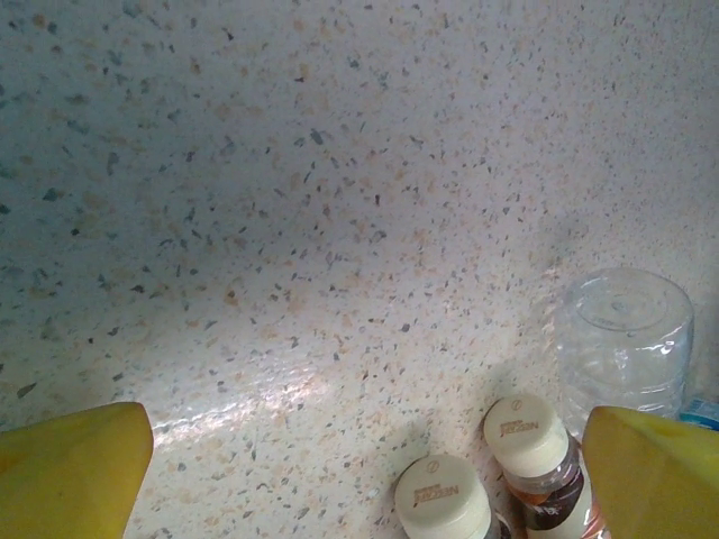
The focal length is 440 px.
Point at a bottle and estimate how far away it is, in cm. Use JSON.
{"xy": [440, 494], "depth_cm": 15.1}
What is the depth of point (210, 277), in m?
0.11
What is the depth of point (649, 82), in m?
0.26
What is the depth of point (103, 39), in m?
0.09
